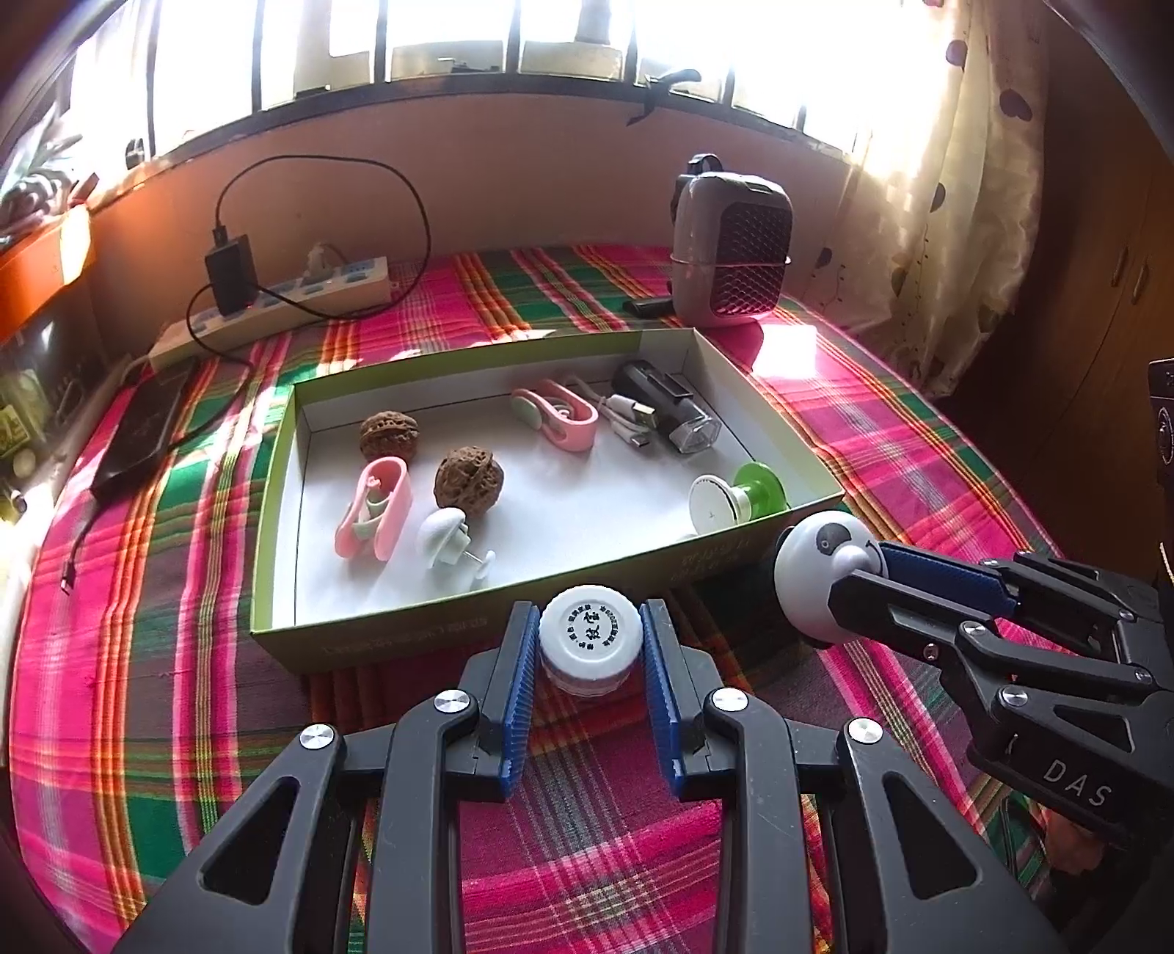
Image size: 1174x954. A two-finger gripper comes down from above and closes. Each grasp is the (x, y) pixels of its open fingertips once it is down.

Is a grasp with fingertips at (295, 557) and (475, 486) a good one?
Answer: No

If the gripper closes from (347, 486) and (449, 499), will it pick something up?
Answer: Yes

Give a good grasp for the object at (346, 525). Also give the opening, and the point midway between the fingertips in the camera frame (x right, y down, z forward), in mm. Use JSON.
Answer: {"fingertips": [[341, 514], [427, 527]], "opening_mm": 44, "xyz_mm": [-90, 10, 185]}

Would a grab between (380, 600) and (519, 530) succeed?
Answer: No

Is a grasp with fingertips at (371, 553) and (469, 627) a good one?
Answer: No

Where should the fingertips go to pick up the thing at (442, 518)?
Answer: [[400, 598], [488, 516]]

